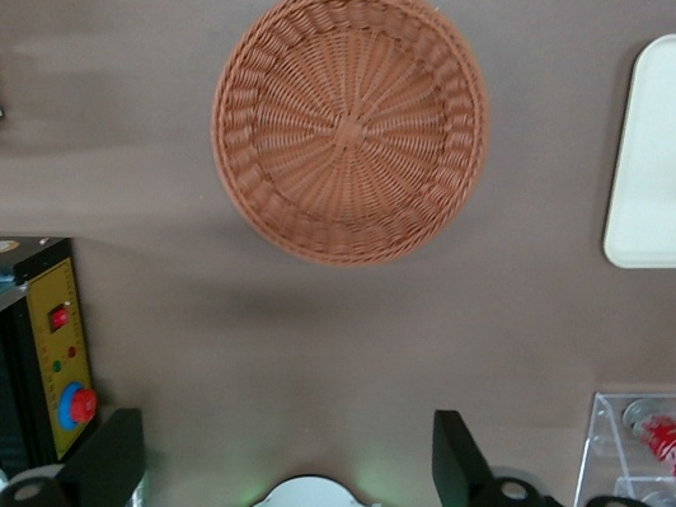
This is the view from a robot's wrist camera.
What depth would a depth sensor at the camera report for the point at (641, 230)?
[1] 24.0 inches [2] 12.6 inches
[1] 24.0 inches
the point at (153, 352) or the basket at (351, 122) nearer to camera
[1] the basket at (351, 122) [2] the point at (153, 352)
[1] the basket at (351, 122)
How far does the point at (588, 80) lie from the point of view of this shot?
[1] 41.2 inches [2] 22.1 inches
[2] 22.1 inches
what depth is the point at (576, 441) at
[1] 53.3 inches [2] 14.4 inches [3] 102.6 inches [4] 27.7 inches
[4] 27.7 inches
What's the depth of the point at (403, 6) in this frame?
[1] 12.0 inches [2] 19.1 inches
[2] 19.1 inches
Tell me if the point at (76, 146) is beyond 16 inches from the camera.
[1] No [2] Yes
[2] Yes
